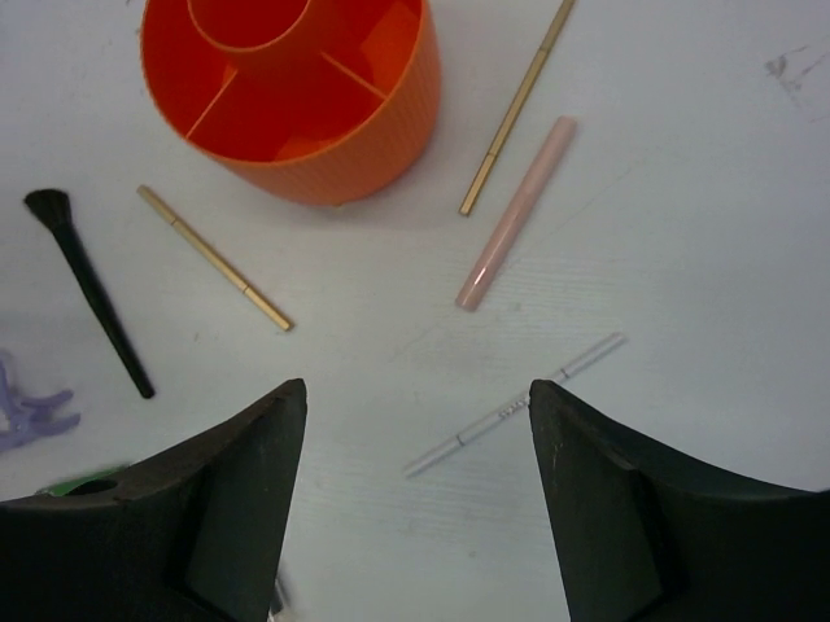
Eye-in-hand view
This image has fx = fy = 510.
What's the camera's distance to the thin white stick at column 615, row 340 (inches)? Approx. 11.7 inches
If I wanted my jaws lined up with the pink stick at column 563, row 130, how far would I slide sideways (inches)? Right by 3.5 inches
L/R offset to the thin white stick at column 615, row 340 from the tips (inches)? Right by 4.6 inches
